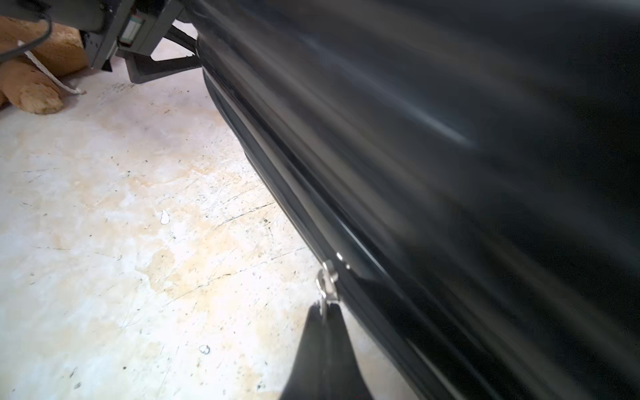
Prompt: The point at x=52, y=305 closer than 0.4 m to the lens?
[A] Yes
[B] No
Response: A

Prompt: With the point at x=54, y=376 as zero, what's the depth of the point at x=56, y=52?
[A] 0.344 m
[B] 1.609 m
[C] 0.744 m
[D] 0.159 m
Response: D

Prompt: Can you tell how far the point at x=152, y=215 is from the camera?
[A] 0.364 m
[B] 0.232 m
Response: B

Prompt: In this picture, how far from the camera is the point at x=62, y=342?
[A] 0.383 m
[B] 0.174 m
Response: B

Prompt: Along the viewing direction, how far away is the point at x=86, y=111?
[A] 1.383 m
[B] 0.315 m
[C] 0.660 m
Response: B

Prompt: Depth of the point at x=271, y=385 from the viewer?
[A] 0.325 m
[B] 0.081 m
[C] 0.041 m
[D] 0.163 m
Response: D

